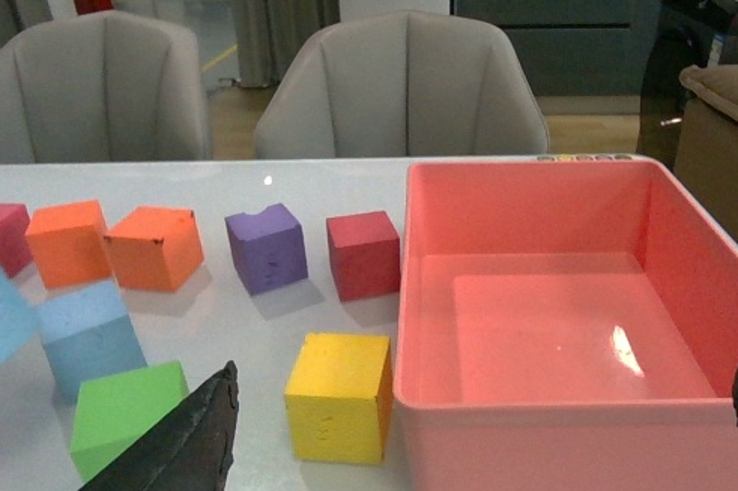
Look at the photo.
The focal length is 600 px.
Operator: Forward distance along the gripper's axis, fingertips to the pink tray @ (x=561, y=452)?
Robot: 149 mm
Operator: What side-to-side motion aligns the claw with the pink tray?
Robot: Right by 72 mm
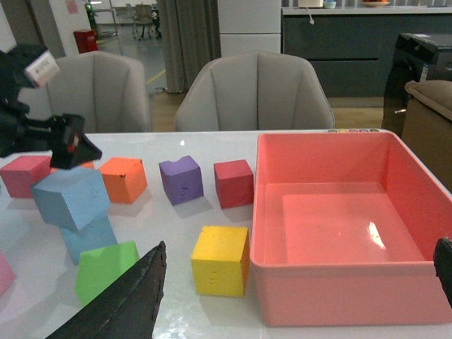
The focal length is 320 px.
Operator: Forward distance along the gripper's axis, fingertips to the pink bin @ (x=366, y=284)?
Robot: 148 mm
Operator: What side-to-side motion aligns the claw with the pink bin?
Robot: Right by 96 mm
